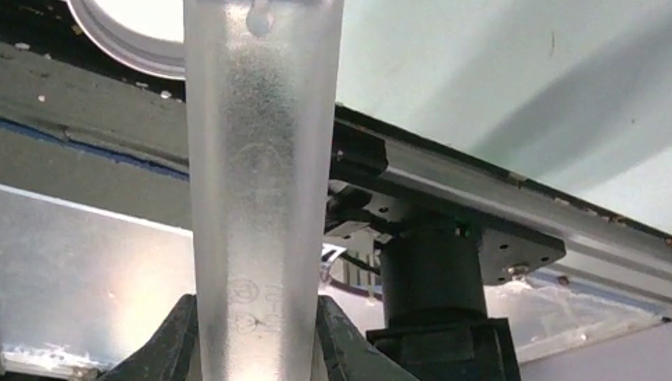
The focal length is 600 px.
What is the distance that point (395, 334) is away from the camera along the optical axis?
0.341 metres

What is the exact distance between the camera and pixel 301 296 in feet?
0.364

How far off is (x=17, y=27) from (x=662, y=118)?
0.315 meters

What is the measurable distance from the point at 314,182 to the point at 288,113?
1.3cm

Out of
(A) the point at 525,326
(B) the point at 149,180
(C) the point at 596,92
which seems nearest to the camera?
(C) the point at 596,92

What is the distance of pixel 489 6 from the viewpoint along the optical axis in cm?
25.7

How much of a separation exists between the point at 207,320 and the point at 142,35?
0.573ft

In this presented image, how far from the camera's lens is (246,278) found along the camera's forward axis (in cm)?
10.7

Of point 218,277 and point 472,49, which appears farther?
point 472,49

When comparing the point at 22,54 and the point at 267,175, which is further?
the point at 22,54

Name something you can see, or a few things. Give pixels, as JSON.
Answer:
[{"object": "clear scoop", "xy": [257, 220]}]

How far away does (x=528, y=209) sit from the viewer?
0.408 m

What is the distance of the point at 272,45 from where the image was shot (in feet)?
0.284

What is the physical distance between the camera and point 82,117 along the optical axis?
0.966 feet

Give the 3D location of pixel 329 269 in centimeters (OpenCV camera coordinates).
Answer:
(-0.6, 6.0, 45.5)

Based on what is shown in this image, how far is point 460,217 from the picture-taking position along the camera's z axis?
0.384 m

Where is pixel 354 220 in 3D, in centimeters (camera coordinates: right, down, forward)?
(1.1, 2.0, 38.5)

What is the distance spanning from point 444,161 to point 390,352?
4.79 inches
